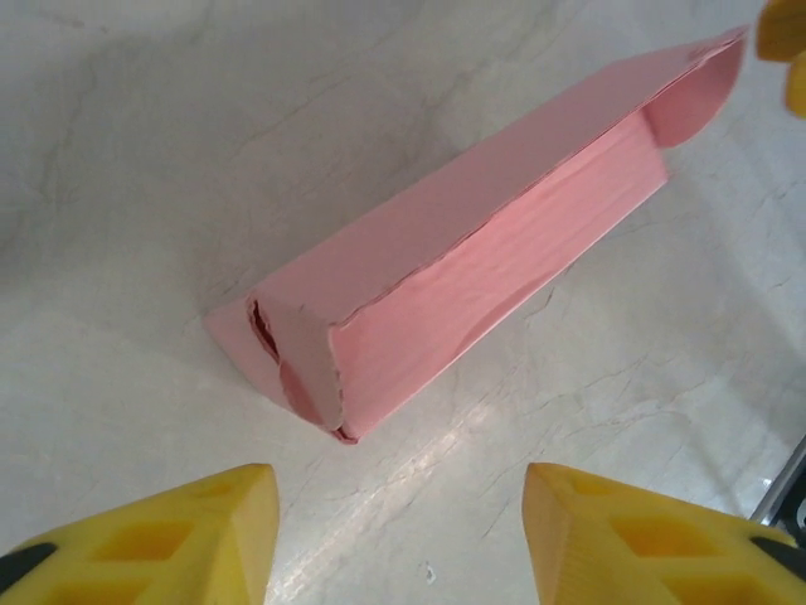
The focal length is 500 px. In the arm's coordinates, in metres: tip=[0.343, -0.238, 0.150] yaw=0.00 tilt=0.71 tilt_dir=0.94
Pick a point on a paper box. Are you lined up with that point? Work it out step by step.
Paper box: at (504, 241)
Spot straight below the gripper: (259, 415)
Error right in the picture ~ 0.047 m
Error up in the picture ~ 0.058 m
Picture right, in the arm's axes = (cos(yaw), sin(yaw)) = (cos(0.00), sin(0.00)) = (1.000, 0.000)
Picture up, in the arm's axes = (-sin(yaw), cos(yaw)) = (0.000, 1.000)
Move = error right * picture right + error up * picture up = 0.047 * (1.000, 0.000) + 0.058 * (0.000, 1.000) = (0.047, 0.058) m
New position = tip + move = (0.343, -0.238) + (0.047, 0.058) = (0.390, -0.180) m
Length of the move = sqrt(0.047**2 + 0.058**2) = 0.075 m
Lined up (within 0.02 m)? 0.075 >= 0.02, so no
